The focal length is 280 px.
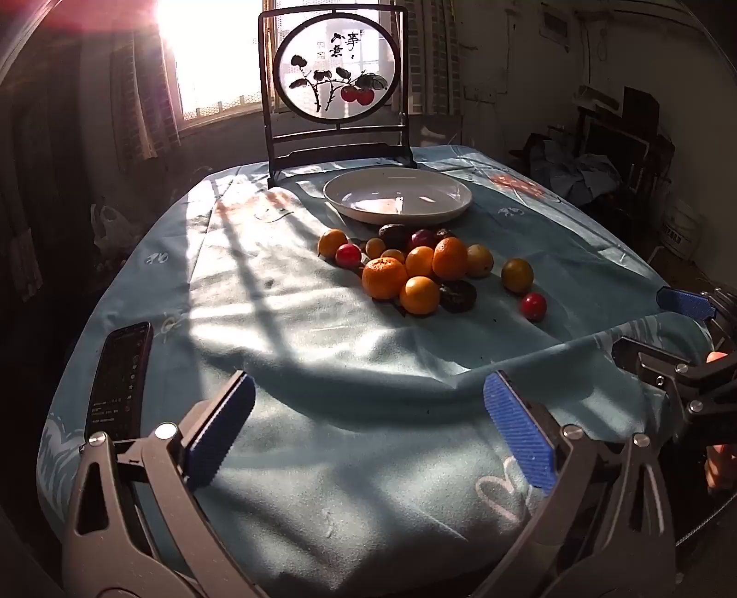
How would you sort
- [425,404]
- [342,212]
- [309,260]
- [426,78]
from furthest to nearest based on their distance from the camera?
[426,78], [342,212], [309,260], [425,404]

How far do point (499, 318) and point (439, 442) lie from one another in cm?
14.9

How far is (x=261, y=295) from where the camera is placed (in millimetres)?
306

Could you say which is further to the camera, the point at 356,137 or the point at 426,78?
the point at 356,137

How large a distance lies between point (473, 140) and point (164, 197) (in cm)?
161.3

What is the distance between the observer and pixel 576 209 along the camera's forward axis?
0.491m

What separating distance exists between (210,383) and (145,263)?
0.290 meters

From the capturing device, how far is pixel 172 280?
0.327 metres

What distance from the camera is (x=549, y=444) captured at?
5.9 cm

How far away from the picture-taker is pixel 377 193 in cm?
51.4

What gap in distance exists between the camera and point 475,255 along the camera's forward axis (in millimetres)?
307

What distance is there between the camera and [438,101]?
3.245 ft

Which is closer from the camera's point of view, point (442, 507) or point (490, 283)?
point (442, 507)

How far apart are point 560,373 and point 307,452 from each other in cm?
20.5

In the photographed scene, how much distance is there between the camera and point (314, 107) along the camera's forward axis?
576 mm

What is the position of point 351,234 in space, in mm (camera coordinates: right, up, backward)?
(-25, 83, -401)

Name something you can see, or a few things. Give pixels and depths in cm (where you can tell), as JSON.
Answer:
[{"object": "black phone", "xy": [120, 382]}, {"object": "empty white plate", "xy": [398, 193], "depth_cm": 51.3}, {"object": "blue cloth", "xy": [349, 349], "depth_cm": 24.3}]

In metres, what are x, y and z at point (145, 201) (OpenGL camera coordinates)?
(-1.154, 0.468, -1.071)
